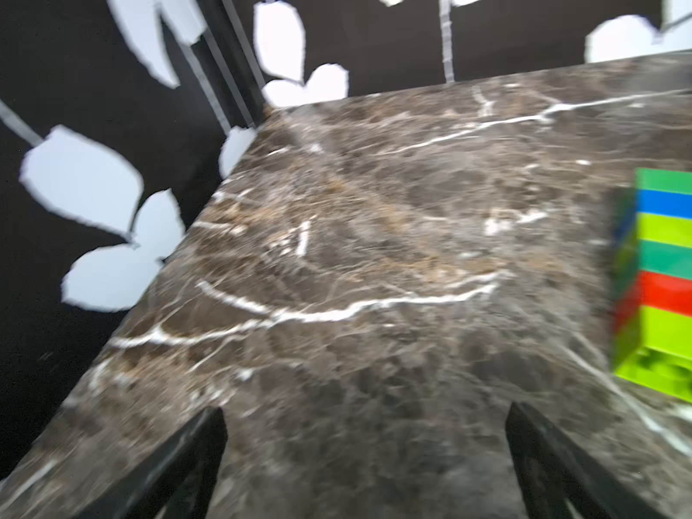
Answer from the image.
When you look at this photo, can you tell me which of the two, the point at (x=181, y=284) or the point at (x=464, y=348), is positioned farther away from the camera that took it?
point at (x=181, y=284)
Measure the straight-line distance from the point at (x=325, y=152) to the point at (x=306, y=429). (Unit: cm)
26.1
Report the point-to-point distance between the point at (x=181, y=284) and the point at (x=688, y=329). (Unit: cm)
31.0
